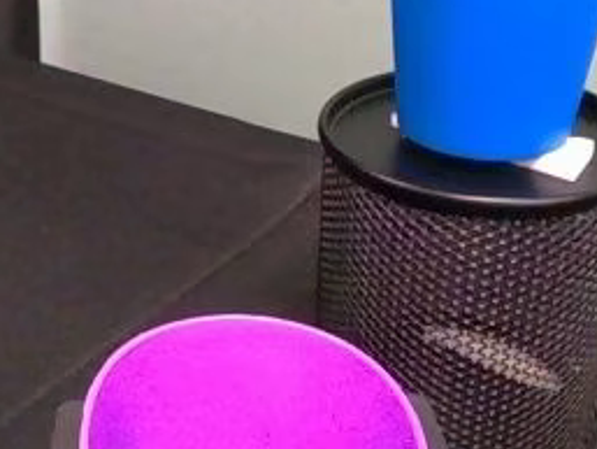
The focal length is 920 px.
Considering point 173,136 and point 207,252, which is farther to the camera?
point 173,136

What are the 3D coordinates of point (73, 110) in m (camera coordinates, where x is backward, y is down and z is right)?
(-0.511, -0.065, -0.129)

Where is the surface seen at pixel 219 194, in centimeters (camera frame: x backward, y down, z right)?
(-42.9, -1.4, -3.7)

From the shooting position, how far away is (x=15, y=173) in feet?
1.433

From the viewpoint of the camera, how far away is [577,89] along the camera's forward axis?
9.07 inches

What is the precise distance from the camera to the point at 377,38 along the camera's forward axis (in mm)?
781

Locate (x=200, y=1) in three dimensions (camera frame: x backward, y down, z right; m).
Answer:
(-0.861, -0.214, -0.093)

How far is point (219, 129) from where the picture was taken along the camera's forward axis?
49.6 cm

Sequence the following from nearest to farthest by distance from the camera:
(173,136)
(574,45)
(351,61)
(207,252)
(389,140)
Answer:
(574,45) < (389,140) < (207,252) < (173,136) < (351,61)

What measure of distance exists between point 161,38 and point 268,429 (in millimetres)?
776

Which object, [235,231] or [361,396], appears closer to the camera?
[361,396]

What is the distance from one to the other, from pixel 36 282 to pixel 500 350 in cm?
19.0

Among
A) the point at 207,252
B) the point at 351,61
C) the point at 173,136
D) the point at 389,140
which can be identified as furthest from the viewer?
the point at 351,61

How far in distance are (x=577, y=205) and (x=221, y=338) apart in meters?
0.098

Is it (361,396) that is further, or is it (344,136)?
(344,136)

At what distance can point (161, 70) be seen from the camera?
3.022ft

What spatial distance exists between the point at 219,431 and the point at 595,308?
0.117 meters

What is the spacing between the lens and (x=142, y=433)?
0.547 ft

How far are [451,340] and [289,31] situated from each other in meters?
0.622

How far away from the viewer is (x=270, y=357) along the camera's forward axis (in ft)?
0.549

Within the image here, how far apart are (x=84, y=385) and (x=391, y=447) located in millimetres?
165

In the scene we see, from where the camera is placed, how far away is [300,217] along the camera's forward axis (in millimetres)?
412

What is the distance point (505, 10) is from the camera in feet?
0.684
